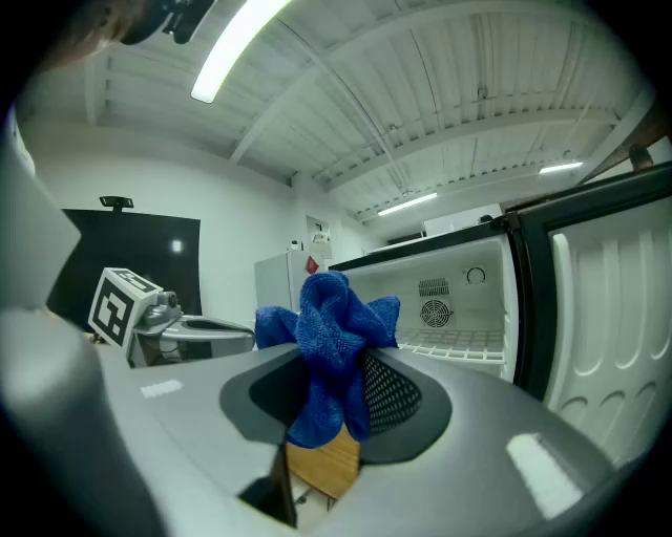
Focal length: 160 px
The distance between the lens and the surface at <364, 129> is 60.2 in.
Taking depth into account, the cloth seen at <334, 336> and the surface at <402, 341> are 14.3 in apart.
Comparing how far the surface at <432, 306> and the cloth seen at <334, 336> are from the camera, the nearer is the cloth seen at <334, 336>.
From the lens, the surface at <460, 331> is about 13.2 in away.
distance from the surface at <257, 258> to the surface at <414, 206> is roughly 138.6 in
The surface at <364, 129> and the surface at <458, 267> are 78.7 in apart.
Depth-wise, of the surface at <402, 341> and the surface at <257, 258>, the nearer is the surface at <402, 341>.
